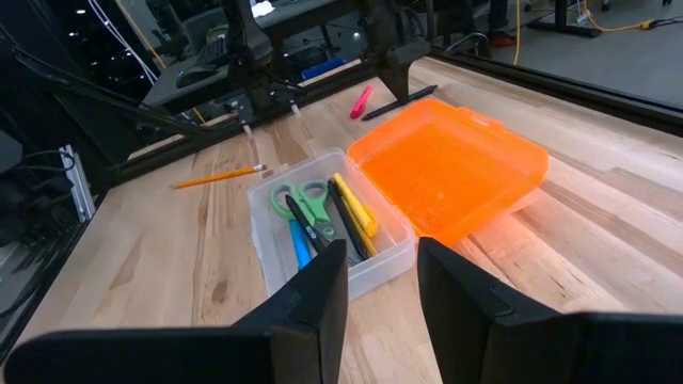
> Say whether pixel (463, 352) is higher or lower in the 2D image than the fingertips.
Lower.
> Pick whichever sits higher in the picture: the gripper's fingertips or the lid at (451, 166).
The lid at (451, 166).
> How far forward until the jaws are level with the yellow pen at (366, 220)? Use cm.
22.0 centimeters.
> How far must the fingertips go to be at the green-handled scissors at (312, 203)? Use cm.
29.3 centimeters.
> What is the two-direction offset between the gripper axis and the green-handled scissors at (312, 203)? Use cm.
5.2 centimeters to the left and 9.7 centimeters down.
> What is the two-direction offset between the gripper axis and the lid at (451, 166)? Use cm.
10.6 centimeters to the right and 5.6 centimeters down.
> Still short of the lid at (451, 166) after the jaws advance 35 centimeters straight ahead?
No.
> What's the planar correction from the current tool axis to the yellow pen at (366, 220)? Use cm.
0.8 centimeters to the right and 9.4 centimeters down.
